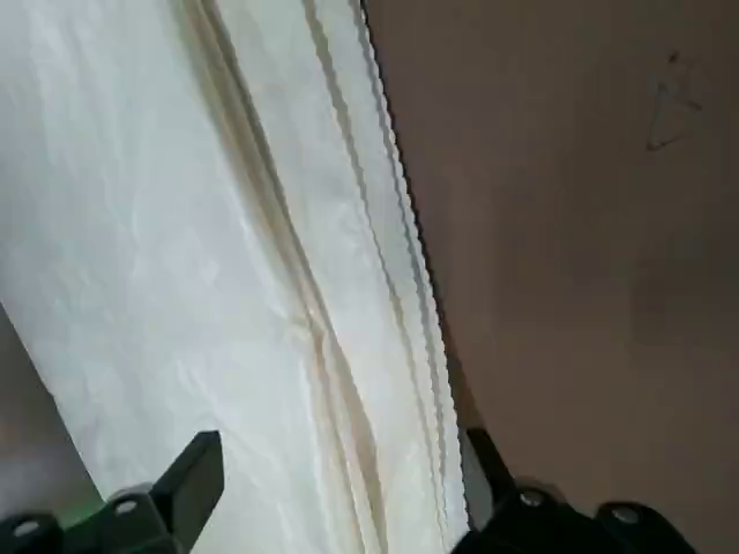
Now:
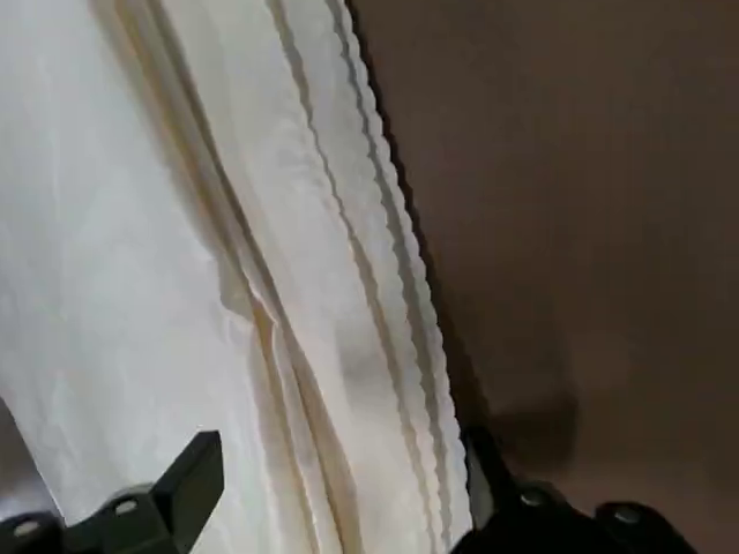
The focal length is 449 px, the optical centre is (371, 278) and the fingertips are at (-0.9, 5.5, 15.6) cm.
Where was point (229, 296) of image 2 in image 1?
[293, 314]
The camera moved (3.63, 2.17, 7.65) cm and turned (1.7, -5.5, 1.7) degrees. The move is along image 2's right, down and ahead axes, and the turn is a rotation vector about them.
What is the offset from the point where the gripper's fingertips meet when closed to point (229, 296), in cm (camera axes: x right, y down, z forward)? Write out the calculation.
Same point in image 1: (293, 314)
Lens distortion: small
Without the rotation = (293, 314) rotated by (-1.7, 5.5, -1.7) degrees = (338, 329)
Disparity in x = 338 − 229 = 109 px
Pixels from centre = 338 − 371 = -33 px
Depth = (focal length × move right − pixels from centre × move ahead) / disparity = (449 × 3.63 − (-33) × 7.65) / 109 = (1629.87 − (-252.45)) / 109 = 1882.32 / 109 = 17.3 cm
Right of the camera = (x − centre x) × depth / focal length = (229 − 371) × 17.3 / 449 = -5.5 cm
Down from the camera = (y − centre y) × depth / focal length = (296 − 278) × 17.3 / 449 = 0.7 cm
From the fingertips = (right, down, depth) − fingertips = (-5.5, 0.7, 17.3) − (-0.9, 5.5, 15.6) = (-4.6, -4.8, 1.7) cm
Between the fingers? no
